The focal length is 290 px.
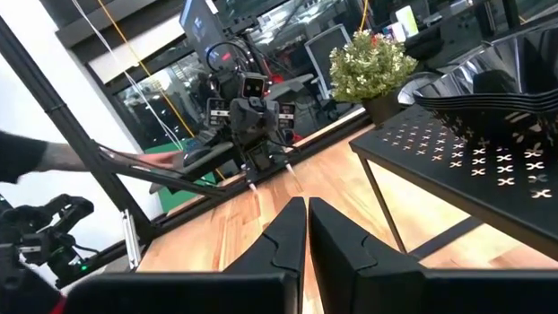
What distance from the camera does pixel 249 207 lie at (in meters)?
0.66

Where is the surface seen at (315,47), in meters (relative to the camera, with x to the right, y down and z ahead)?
(0.397, -1.187, 3.164)

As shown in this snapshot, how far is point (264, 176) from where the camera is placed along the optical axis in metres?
0.75

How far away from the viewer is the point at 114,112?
11.125 ft

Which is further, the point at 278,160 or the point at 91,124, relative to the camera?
the point at 91,124

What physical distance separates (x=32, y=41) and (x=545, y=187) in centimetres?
372.8

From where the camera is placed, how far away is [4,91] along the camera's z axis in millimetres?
2069

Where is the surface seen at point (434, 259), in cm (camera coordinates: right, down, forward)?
(16.3, 10.7, 30.0)

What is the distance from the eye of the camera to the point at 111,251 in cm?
79.7

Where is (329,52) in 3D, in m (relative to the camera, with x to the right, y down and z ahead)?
(0.554, -1.139, 3.164)

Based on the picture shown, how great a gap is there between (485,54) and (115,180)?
77.7 cm

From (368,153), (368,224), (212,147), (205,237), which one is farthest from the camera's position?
(212,147)

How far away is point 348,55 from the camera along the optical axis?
0.64 metres

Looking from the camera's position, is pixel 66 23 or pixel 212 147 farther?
pixel 66 23

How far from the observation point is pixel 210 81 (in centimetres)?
62.1

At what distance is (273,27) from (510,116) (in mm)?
3665

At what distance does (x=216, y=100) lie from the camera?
56.8 centimetres

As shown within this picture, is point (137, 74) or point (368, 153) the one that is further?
point (137, 74)

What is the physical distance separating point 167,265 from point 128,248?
172 millimetres

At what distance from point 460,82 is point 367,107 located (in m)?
0.52

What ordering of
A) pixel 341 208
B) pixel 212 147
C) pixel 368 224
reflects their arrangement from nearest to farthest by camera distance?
1. pixel 368 224
2. pixel 341 208
3. pixel 212 147

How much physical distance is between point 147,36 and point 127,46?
0.801 ft

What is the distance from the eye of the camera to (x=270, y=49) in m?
3.52
